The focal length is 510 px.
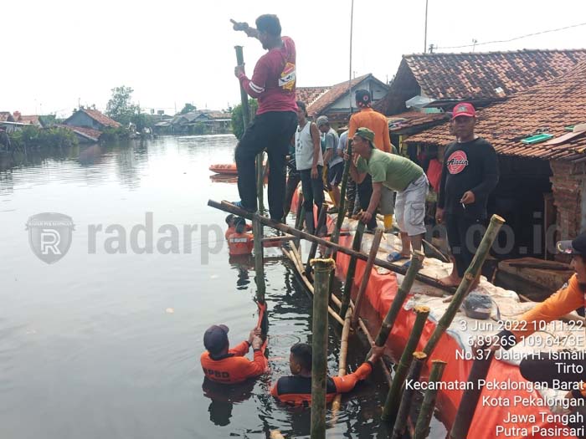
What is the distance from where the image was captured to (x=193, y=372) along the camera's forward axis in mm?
6227

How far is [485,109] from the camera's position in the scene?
12.0 meters

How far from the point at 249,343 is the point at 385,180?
2517 mm

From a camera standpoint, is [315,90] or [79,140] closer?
[315,90]

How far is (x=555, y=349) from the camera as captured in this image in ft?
13.1

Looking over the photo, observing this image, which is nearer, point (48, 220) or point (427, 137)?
point (427, 137)

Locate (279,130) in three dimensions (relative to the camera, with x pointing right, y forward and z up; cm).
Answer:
(-16, 587, 103)

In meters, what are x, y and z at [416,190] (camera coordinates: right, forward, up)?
(1.53, 6.28, 0.36)

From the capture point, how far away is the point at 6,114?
53250 mm

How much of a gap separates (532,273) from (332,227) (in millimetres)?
3658

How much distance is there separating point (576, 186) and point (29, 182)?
2635 cm

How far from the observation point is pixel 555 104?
9789 millimetres

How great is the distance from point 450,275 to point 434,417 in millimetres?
1676

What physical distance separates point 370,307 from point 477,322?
279cm

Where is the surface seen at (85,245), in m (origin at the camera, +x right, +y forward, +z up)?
(-5.50, 13.42, -0.69)

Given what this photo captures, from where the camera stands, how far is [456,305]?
383 centimetres

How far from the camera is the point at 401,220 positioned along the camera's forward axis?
256 inches

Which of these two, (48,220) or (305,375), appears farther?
(48,220)

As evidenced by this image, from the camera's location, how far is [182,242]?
1337 cm

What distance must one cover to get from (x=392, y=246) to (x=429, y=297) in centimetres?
218

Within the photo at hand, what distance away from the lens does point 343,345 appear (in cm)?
578

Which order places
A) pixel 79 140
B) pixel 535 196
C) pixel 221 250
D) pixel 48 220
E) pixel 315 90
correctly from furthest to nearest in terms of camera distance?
pixel 79 140, pixel 315 90, pixel 48 220, pixel 221 250, pixel 535 196

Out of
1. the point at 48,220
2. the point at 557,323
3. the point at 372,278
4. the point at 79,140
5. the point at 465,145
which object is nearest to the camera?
the point at 557,323
